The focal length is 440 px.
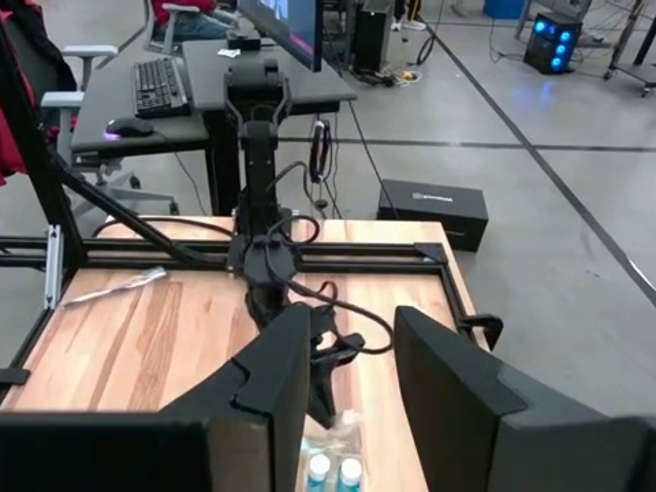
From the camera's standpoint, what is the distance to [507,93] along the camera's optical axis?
4.304 metres

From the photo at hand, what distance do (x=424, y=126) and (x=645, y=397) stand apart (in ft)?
8.084

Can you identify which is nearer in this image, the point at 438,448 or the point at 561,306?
the point at 438,448

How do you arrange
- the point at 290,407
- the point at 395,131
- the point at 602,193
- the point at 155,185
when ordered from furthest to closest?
the point at 395,131, the point at 602,193, the point at 155,185, the point at 290,407

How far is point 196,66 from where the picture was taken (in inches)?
54.95

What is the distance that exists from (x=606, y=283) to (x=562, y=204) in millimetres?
716

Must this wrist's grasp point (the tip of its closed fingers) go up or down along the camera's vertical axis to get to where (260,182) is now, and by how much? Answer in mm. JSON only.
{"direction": "up", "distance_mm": 104}

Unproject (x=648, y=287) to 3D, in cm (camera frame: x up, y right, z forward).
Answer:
(-21.1, 161.6, 229.2)

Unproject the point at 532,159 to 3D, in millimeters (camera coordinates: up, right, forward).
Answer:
(635, 1492, 3306)

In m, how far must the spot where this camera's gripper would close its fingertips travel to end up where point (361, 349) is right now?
0.493

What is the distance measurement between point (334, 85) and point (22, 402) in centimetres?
109.7

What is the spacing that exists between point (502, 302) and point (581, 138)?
2172 mm

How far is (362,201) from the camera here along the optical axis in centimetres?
273.1

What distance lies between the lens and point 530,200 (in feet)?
9.424

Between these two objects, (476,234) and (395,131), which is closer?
(476,234)

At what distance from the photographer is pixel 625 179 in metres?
3.146

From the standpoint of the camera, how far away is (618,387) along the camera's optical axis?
1.813 meters

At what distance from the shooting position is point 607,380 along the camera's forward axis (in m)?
1.833

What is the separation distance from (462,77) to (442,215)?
2.928 m

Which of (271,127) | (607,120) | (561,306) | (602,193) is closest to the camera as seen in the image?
(271,127)

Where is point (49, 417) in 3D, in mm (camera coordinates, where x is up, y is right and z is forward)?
(-14, -23, 35)

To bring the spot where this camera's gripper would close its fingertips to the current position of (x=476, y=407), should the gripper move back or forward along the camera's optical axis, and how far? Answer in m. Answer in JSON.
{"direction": "back", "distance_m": 0.045}

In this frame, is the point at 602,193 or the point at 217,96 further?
the point at 602,193

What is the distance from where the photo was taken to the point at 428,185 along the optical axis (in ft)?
8.047

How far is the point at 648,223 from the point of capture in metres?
2.747

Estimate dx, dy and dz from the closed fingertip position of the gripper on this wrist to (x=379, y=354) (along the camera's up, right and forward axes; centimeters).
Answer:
(-16.4, 7.9, 64.0)

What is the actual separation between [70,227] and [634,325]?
232.1 cm
